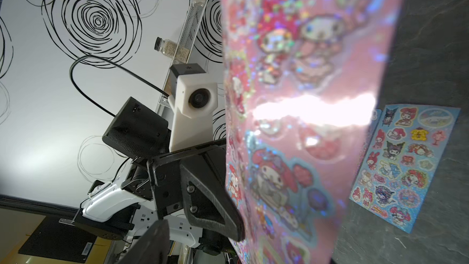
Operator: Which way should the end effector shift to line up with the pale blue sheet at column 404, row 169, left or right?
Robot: Right
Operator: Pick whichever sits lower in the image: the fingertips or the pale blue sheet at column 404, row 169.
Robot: The fingertips
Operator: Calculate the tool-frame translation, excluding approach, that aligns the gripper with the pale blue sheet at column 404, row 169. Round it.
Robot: Right by 26 centimeters, then down by 8 centimeters
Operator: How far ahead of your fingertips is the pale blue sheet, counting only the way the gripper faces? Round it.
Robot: 15 centimeters
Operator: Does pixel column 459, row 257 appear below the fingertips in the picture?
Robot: Yes
